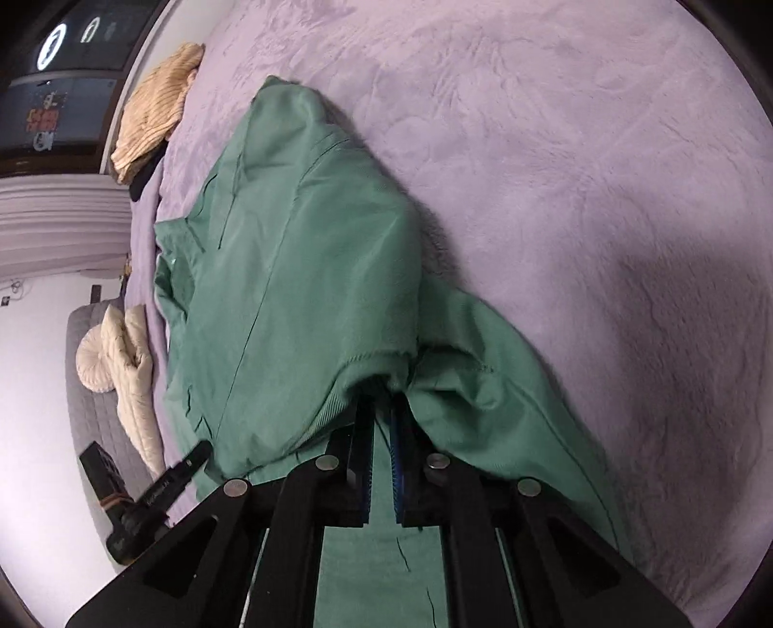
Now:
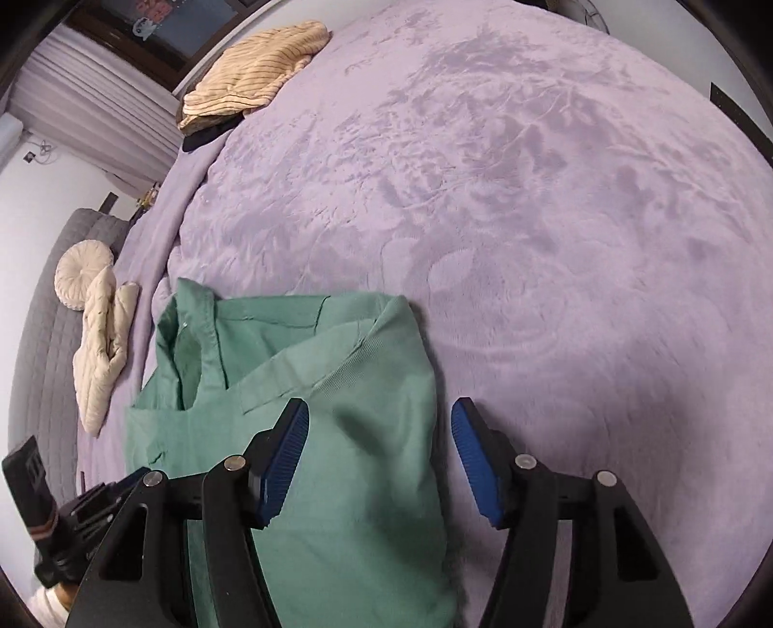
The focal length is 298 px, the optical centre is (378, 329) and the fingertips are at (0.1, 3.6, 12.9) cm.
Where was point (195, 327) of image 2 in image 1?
[176, 240]
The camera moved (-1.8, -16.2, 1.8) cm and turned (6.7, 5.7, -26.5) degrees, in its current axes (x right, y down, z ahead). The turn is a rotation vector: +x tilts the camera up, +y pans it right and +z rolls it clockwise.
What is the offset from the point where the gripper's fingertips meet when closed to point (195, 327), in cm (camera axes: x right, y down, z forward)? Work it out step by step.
Same point in image 1: (176, 240)
Lens distortion: too large to triangulate
Depth by eye ~ 24.2 cm
Right of the camera ~ -17.2 cm
Down from the camera ~ -0.2 cm
Offset = (right, down, depth) - fingertips = (-17.2, -0.2, 24.2) - (0.1, 3.6, 12.9) = (-17.3, -3.8, 11.3) cm
Between the fingers? no
